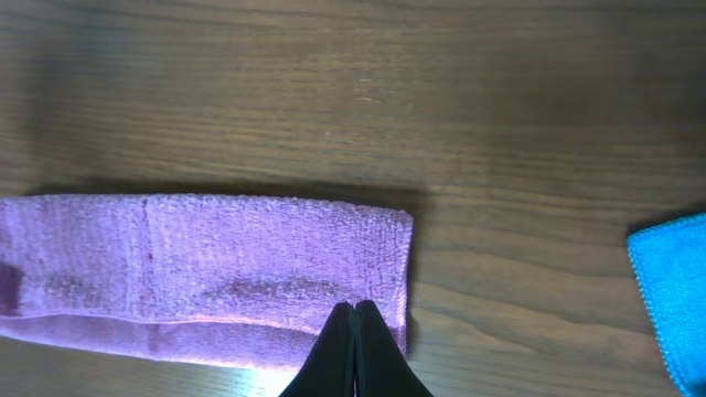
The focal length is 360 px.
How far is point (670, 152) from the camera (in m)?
0.19
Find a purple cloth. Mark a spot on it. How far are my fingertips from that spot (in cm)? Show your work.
Where the fingertips would meet: pixel (348, 328), depth ≈ 9.5 cm
Purple cloth: pixel (202, 279), depth ≈ 22.2 cm
Forward = object depth − fingertip depth = 22.2 − 9.5 = 12.7 cm
Right of the fingertips ≈ -9.1 cm
Down from the fingertips ≈ 1.7 cm
Distance = √(forward² + right² + down²) = √(12.7² + (-9.1)² + 1.7²) = 15.7 cm
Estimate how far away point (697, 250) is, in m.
0.18
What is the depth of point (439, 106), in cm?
21.6
